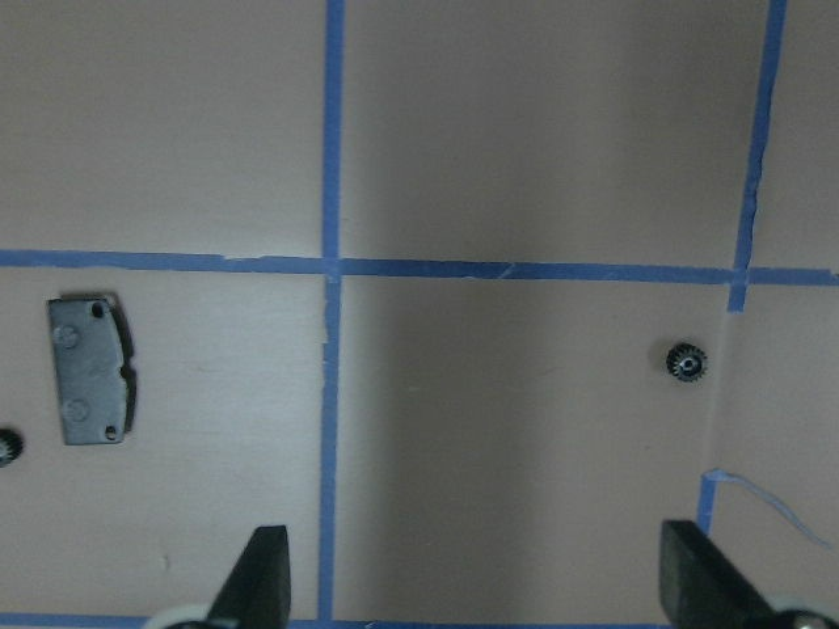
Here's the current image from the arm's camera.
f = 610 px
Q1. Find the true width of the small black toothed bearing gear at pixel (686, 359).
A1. approx. 0.9 in

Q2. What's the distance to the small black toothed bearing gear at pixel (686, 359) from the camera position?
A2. approx. 14.2 in

